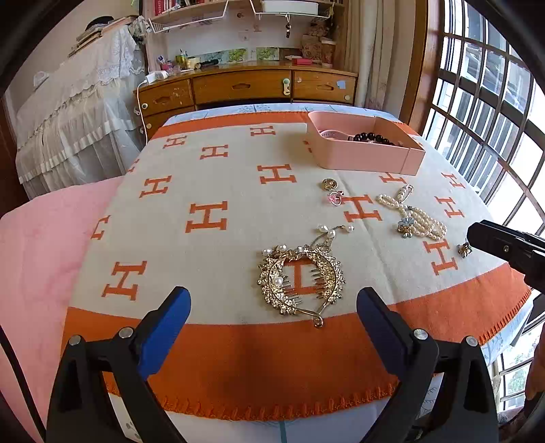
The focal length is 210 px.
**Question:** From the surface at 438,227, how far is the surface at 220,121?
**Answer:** Around 18.0 inches.

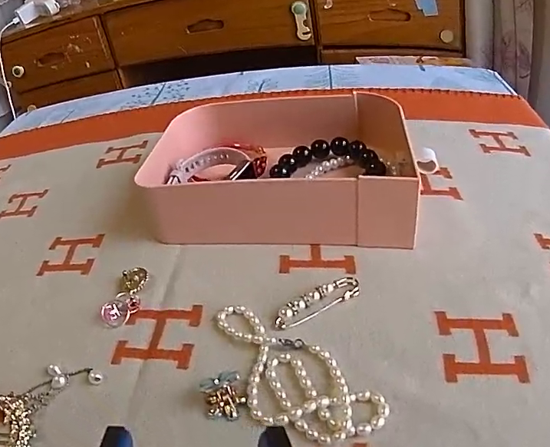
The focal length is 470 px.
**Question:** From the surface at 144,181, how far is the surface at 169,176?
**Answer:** Around 1.5 inches.

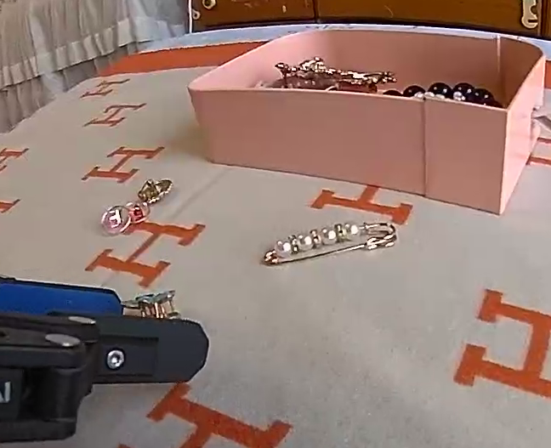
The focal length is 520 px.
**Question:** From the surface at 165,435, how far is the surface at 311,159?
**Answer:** Around 6.2 inches.

